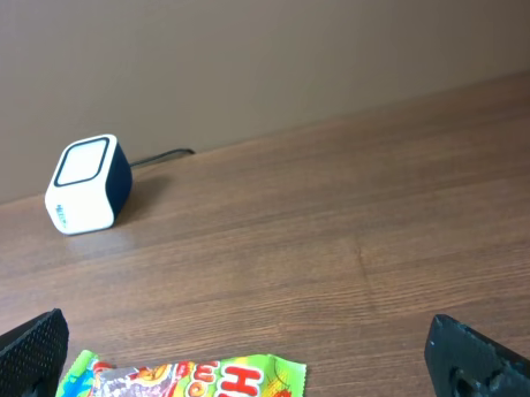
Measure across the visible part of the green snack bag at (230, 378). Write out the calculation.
Physical size ≈ 14.5 cm
Endpoints: (98, 378), (304, 378)
Apparent size = 304 - 98 = 206 px
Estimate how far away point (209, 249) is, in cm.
39.6
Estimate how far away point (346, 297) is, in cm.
29.6
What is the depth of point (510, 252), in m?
0.290
